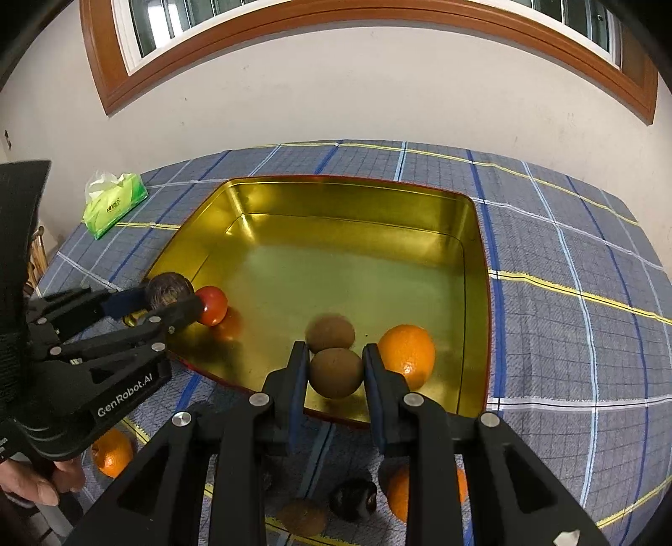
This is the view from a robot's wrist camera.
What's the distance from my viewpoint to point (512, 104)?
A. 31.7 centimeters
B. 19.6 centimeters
A
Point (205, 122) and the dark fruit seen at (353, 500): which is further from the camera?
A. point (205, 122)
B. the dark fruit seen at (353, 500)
A
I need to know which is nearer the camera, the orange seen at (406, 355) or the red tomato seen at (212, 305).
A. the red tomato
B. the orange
B
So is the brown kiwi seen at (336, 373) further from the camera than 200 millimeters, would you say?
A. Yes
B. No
B
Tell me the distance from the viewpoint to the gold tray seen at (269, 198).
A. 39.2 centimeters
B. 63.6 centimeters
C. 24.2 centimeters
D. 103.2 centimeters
C
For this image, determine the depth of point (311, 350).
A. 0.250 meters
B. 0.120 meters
B
